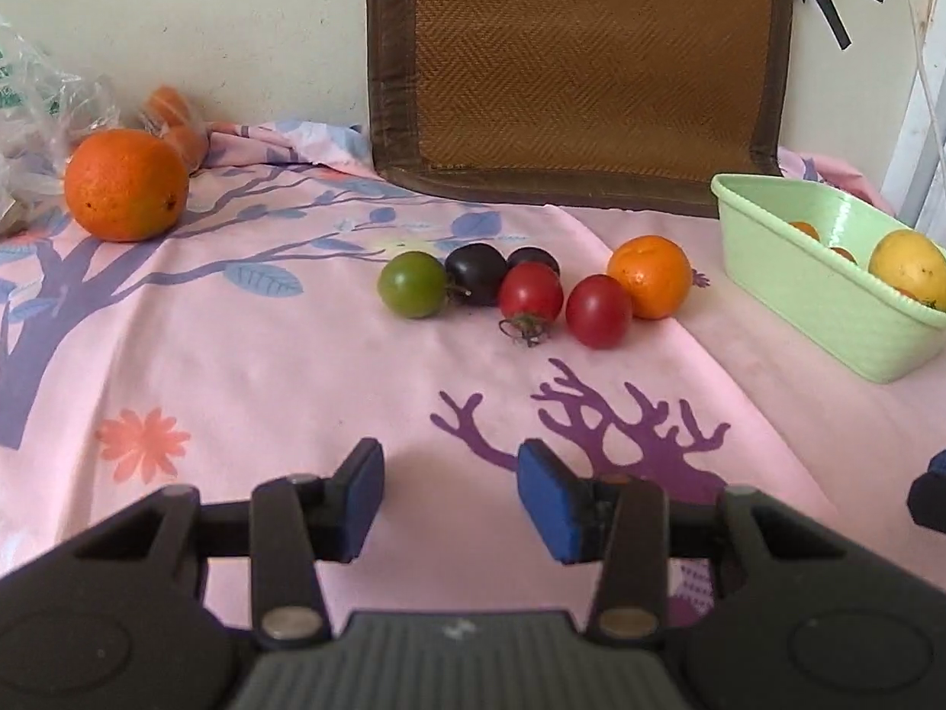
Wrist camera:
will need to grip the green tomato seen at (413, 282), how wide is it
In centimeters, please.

Somewhere near 2.8 cm.

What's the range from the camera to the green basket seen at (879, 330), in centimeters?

That's 21.9 cm.

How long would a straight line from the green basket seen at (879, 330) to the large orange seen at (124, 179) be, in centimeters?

~37.9 cm

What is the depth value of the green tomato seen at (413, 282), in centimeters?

Around 22.6 cm.

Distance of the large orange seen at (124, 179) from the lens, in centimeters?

Its depth is about 24.4 cm.

